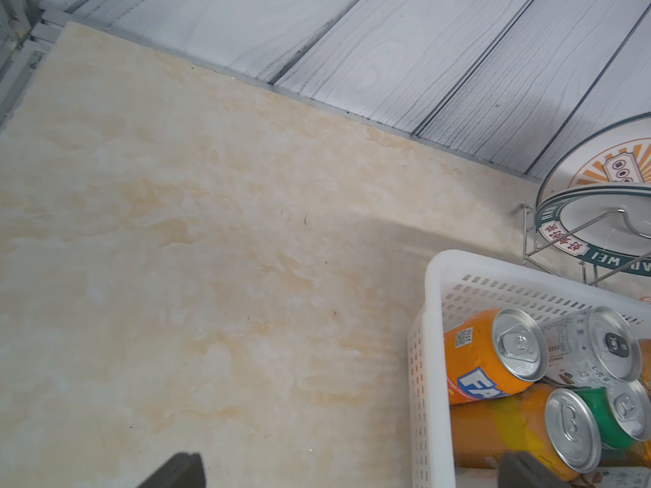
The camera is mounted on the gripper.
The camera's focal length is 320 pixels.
Q: Set the gripper width for the silver can at (594, 350): how wide is it?
a: 6.9 cm
b: 23.8 cm
c: 3.7 cm
d: 12.9 cm
A: a
Q: the depth at the silver can at (594, 350)?
a: 42.1 cm
b: 23.3 cm
A: b
